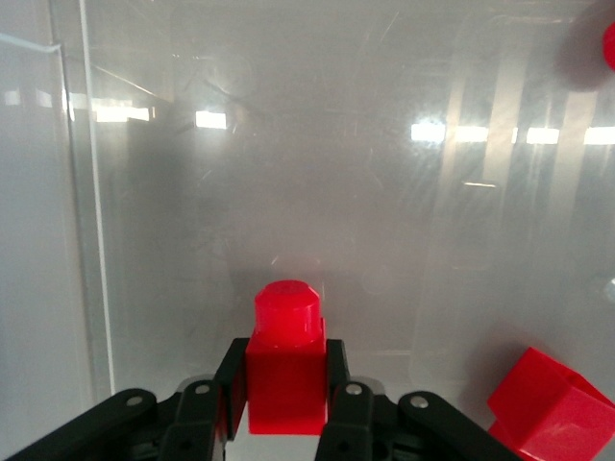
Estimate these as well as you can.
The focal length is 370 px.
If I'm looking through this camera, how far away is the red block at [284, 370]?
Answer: 14.2 cm
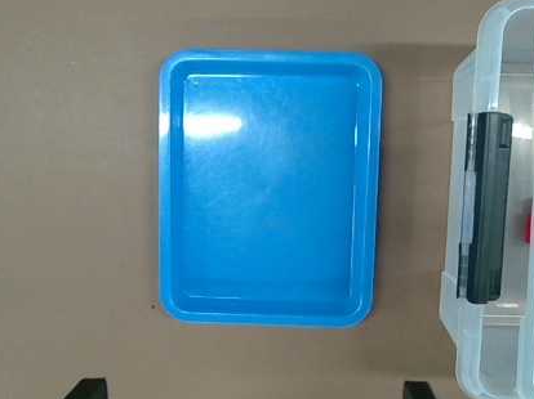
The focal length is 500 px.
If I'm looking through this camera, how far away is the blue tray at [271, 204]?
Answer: 63.6 cm
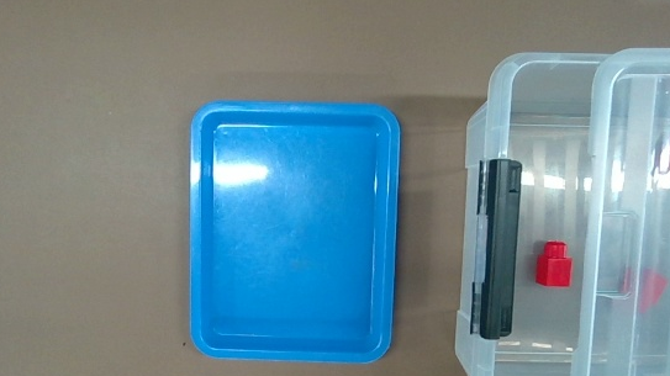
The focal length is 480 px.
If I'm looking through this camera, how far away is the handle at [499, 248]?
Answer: 47.1 cm
